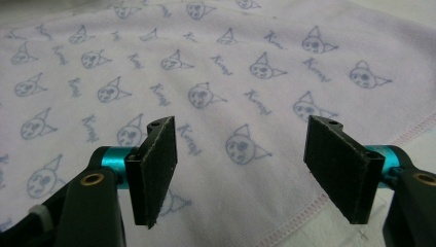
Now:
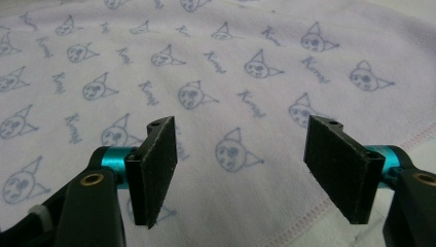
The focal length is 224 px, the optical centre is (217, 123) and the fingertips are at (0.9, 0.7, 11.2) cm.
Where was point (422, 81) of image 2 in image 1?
[418, 78]
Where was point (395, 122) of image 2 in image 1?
[394, 116]
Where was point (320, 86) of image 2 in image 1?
[322, 85]
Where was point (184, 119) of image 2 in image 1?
[195, 118]
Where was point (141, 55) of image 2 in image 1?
[151, 60]
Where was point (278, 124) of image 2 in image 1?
[283, 120]
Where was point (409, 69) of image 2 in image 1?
[405, 67]
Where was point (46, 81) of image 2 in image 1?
[63, 86]
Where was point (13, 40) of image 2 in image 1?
[30, 49]
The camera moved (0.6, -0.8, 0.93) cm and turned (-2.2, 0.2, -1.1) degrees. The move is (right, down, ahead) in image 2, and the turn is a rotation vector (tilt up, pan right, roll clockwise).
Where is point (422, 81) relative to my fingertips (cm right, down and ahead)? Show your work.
In image 1: (418, 78)
Lens distortion: small
With the camera's turn undone = (418, 78) rotated by (2.2, -0.2, 1.1) degrees = (419, 73)
Disparity in y = 73 − 81 = -8 px, too small to triangulate
Depth ≈ 16.6 cm
Right of the camera = (x − centre x) × depth ÷ focal length = (422 − 217) × 16.6 ÷ 224 = 15.2 cm
Down from the camera = (y − centre y) × depth ÷ focal length = (81 − 123) × 16.6 ÷ 224 = -3.1 cm
From the fingertips = (right, down, depth) − fingertips = (15.2, -3.1, 16.6) − (0.9, 0.7, 11.2) = (14.3, -3.8, 5.4) cm
Between the fingers? no
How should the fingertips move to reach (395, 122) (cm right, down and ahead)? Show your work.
In image 1: (394, 116)
Lens distortion: small
With the camera's turn undone = (394, 116) rotated by (2.2, -0.2, 1.1) degrees = (393, 111)
Disparity in y = 111 − 122 = -11 px
Pixels from centre = 111 − 123 = -12 px
Depth = (focal length × move down − pixels from centre × move ahead) ÷ disparity = (224 × (-0.8) − (-12) × 0.93) ÷ (-11) = (-179.2 − (-11.16)) ÷ (-11) = -168.04 ÷ (-11) = 15.3 cm
Right of the camera ≈ 12.3 cm
Down from the camera ≈ 0.0 cm
From the fingertips = (right, down, depth) − fingertips = (12.3, 0.0, 15.3) − (0.9, 0.7, 11.2) = (11.4, -0.7, 4.1) cm
Between the fingers? no
